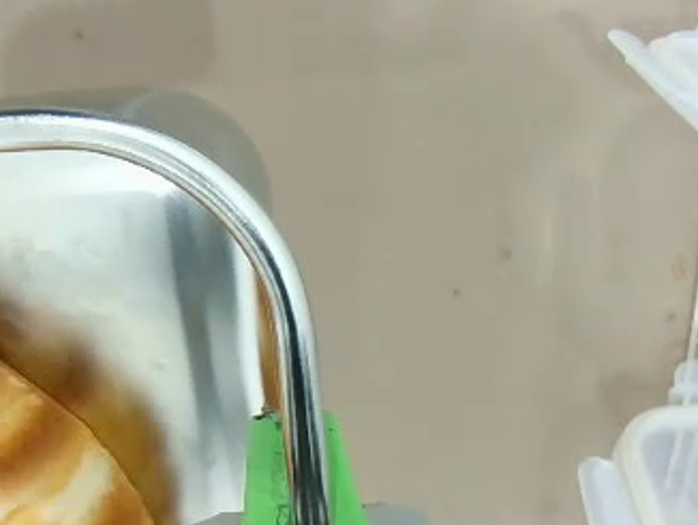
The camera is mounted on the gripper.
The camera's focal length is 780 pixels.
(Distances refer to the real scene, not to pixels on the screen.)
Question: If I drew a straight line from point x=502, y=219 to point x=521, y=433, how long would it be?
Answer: Approximately 9.6 centimetres.

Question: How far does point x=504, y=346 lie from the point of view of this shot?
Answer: Approximately 32.2 centimetres.

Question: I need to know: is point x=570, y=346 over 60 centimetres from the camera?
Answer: Nope.

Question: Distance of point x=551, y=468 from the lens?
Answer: Approximately 33.6 centimetres.

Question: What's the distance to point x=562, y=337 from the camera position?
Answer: Approximately 32.1 centimetres.

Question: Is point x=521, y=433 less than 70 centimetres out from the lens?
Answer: Yep.

